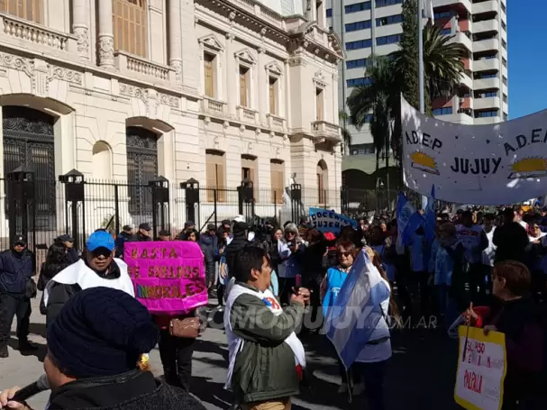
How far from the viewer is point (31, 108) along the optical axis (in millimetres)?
19273

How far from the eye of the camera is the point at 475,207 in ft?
115

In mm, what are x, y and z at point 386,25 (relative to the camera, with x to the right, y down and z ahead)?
(13574, -21559, 69568)

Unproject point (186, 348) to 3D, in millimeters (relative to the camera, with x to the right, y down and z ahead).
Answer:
(-824, 1360, 5568)

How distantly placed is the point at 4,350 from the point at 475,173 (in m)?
7.40

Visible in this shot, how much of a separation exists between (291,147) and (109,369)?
33305 mm

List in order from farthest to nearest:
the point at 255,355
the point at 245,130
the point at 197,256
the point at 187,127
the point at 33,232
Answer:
the point at 245,130 > the point at 187,127 > the point at 33,232 > the point at 197,256 > the point at 255,355

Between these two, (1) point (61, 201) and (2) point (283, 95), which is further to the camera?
(2) point (283, 95)

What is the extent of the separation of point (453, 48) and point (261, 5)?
41.3ft

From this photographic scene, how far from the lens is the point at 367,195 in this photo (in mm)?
30371

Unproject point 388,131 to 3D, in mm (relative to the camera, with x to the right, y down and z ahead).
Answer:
(8838, -5652, 44143)

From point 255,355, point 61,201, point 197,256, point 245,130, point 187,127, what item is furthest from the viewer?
point 245,130

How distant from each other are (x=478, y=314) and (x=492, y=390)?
48 cm

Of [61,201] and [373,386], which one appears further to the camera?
[61,201]

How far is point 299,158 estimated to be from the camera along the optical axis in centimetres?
3444

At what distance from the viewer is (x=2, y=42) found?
17.3m

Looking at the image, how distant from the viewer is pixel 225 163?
29.2 m

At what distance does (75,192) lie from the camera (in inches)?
598

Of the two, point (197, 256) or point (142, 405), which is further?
point (197, 256)

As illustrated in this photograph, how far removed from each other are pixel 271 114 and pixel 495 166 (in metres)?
24.9

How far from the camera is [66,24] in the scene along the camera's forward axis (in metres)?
20.3

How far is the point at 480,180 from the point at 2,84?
1459 centimetres

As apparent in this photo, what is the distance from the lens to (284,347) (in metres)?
3.73
